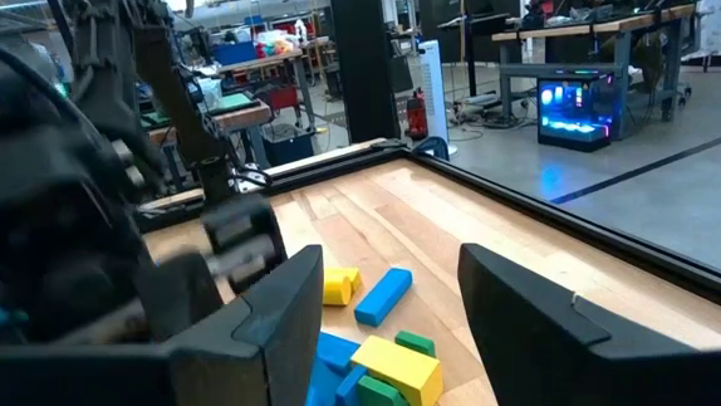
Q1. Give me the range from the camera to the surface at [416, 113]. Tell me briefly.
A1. 3820 millimeters from the camera.

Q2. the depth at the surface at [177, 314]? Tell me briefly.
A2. Approximately 168 millimeters.

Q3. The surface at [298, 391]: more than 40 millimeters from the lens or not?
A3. yes

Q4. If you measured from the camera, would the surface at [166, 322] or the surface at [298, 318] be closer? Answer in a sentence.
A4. The surface at [298, 318] is in front.

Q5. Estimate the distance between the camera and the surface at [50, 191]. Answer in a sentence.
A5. Its depth is about 160 millimeters.

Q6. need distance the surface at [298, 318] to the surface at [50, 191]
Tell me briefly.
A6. Approximately 142 millimeters.

